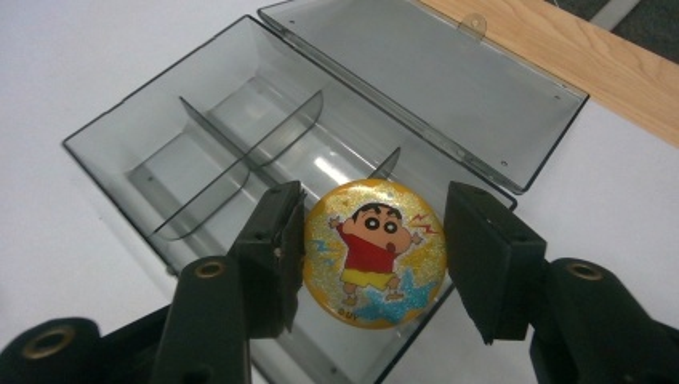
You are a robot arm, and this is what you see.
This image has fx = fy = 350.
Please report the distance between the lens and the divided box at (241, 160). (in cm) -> 19.1 centimetres
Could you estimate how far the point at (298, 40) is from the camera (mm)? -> 195 millimetres
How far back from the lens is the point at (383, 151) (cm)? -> 20.8 centimetres
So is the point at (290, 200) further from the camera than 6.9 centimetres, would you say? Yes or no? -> yes
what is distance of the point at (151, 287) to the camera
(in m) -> 0.184 metres
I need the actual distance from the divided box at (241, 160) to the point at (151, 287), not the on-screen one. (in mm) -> 82 millimetres
